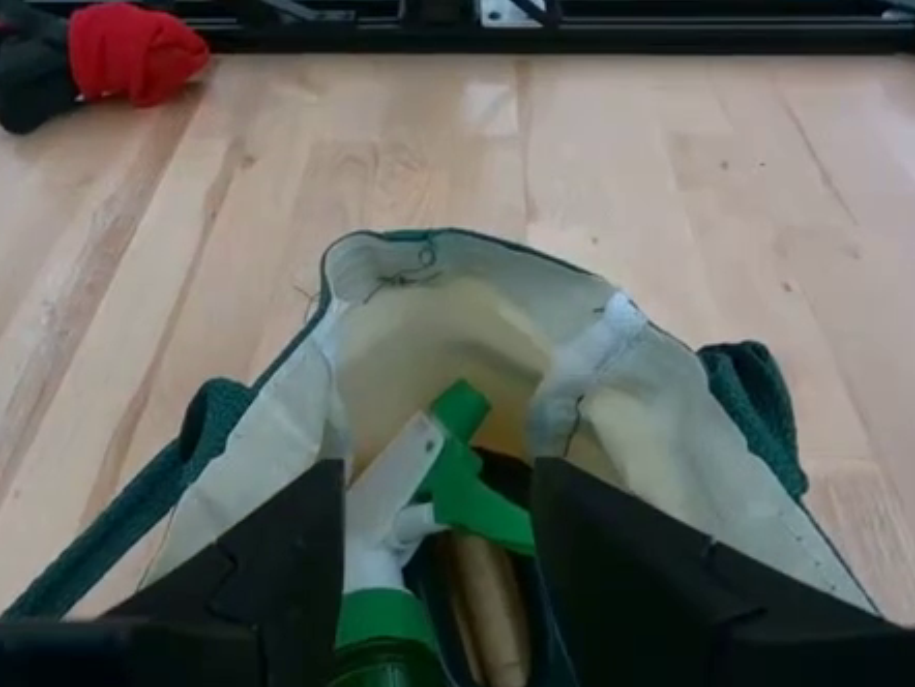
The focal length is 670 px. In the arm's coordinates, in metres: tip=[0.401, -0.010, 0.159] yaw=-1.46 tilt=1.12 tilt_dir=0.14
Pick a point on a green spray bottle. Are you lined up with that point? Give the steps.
Green spray bottle: at (390, 613)
Going straight down, the gripper lands at: (428, 651)
Offset right in the picture ≈ -0.009 m
Offset up in the picture ≈ 0.009 m
Picture right, in the arm's axes = (cos(yaw), sin(yaw)) = (cos(-1.46), sin(-1.46)) = (0.111, -0.994)
Picture up, in the arm's axes = (-sin(yaw), cos(yaw)) = (0.994, 0.111)
Move = offset right · picture right + offset up · picture up = -0.009 · (0.111, -0.994) + 0.009 · (0.994, 0.111) = (0.008, 0.010) m
Target = tip + move = (0.401, -0.010) + (0.008, 0.010) = (0.409, 0.000) m
Distance to move = √(0.008² + 0.010²) = 0.013 m
Lined up (within 0.02 m)? 0.013 < 0.02, so yes
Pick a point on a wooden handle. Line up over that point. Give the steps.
Wooden handle: at (483, 594)
Going straight down, the gripper lands at: (428, 651)
Offset right in the picture ≈ 0.016 m
Offset up in the picture ≈ 0.021 m
Picture right, in the arm's axes = (cos(yaw), sin(yaw)) = (cos(-1.46), sin(-1.46)) = (0.111, -0.994)
Picture up, in the arm's axes = (-sin(yaw), cos(yaw)) = (0.994, 0.111)
Move = offset right · picture right + offset up · picture up = 0.016 · (0.111, -0.994) + 0.021 · (0.994, 0.111) = (0.023, -0.014) m
Target = tip + move = (0.401, -0.010) + (0.023, -0.014) = (0.424, -0.024) m
Distance to move = √(0.023² + (-0.014)²) = 0.027 m
Lined up already (within 0.02 m)? 0.027 ≥ 0.02, so no
